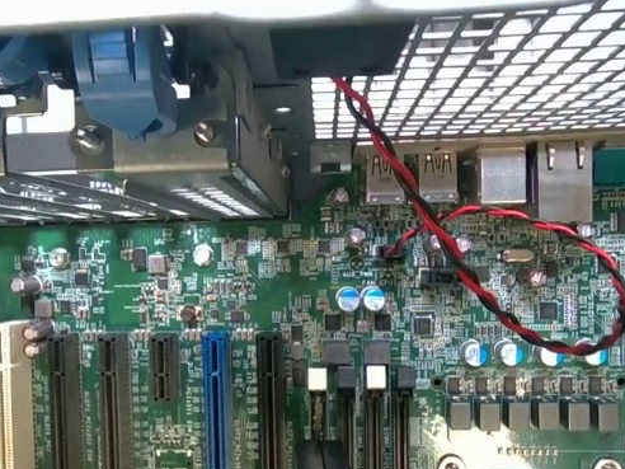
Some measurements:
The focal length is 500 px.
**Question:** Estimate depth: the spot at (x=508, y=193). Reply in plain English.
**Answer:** The distance from the camera to the spot at (x=508, y=193) is 16cm.

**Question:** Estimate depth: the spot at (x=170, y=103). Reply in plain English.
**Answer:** The distance from the camera to the spot at (x=170, y=103) is 8cm.

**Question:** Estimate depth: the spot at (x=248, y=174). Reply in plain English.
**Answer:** The distance from the camera to the spot at (x=248, y=174) is 10cm.

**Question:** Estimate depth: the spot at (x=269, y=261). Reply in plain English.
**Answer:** The distance from the camera to the spot at (x=269, y=261) is 19cm.

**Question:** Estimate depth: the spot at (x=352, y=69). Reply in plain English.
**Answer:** The distance from the camera to the spot at (x=352, y=69) is 6cm.

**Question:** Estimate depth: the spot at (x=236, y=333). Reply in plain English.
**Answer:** The distance from the camera to the spot at (x=236, y=333) is 19cm.

